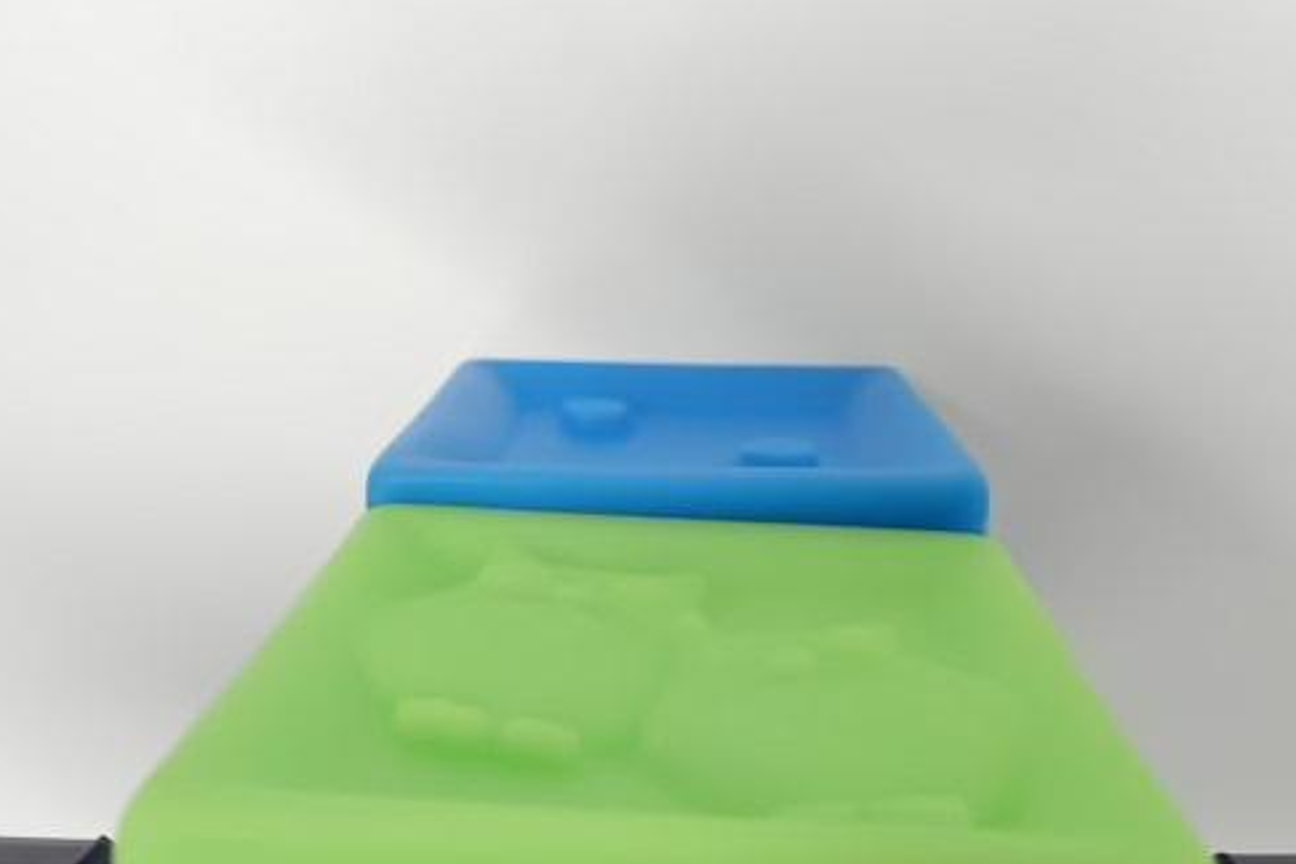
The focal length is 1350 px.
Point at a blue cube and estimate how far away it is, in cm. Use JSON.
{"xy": [761, 444], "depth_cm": 12.3}
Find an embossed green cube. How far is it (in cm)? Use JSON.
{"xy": [596, 841], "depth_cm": 6.9}
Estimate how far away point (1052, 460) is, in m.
0.17
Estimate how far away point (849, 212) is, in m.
0.16
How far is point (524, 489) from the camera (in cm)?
11.6
